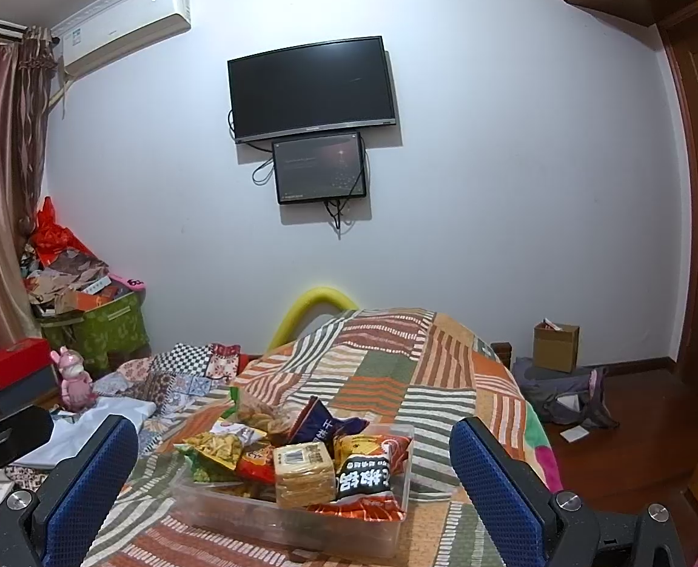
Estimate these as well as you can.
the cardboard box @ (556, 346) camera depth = 139cm
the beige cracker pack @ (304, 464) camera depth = 31cm
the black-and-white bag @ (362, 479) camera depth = 31cm
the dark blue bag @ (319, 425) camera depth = 39cm
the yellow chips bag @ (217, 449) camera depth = 35cm
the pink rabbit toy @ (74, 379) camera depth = 95cm
